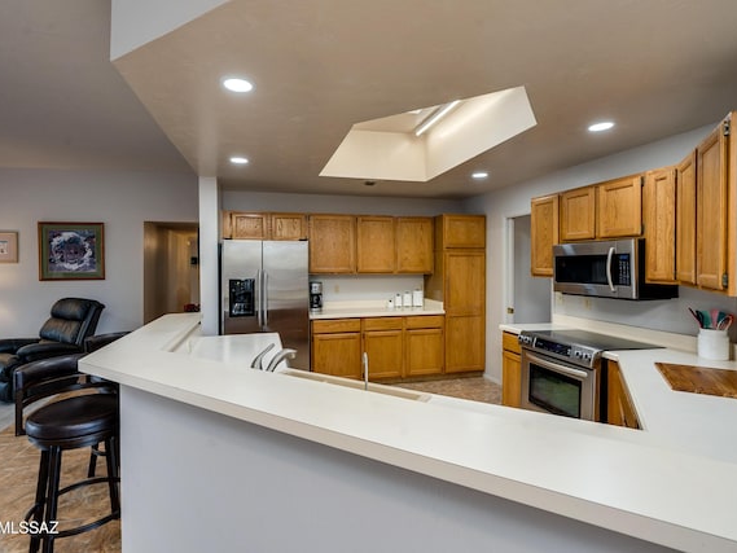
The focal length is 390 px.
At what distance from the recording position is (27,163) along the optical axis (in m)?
4.66

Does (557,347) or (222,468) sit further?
(557,347)

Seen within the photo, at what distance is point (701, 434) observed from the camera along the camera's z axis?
4.54ft

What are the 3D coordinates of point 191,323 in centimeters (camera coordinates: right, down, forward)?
(-144, 38, 312)

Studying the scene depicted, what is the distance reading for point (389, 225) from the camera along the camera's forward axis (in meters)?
5.00

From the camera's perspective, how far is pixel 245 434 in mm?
1241

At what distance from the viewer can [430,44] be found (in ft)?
5.14

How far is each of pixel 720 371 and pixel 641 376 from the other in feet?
1.70

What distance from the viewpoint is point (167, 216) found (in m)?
5.21

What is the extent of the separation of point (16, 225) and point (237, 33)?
205 inches

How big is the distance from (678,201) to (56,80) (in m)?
4.10

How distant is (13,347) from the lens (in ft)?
14.2

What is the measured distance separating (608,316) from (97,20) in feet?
13.3

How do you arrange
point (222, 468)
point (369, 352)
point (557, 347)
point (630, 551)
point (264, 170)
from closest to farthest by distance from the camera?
point (630, 551)
point (222, 468)
point (557, 347)
point (264, 170)
point (369, 352)

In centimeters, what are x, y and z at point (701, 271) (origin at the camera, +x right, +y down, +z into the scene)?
(168, -3, 200)

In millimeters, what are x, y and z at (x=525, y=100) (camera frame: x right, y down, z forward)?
(1057, -1191, 2649)

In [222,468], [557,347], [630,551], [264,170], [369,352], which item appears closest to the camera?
[630,551]

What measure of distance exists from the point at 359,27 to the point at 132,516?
7.25 ft

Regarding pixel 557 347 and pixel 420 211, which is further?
pixel 420 211

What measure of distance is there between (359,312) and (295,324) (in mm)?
842

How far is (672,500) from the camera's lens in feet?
2.10

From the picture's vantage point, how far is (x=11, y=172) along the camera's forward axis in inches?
188

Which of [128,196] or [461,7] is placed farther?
[128,196]
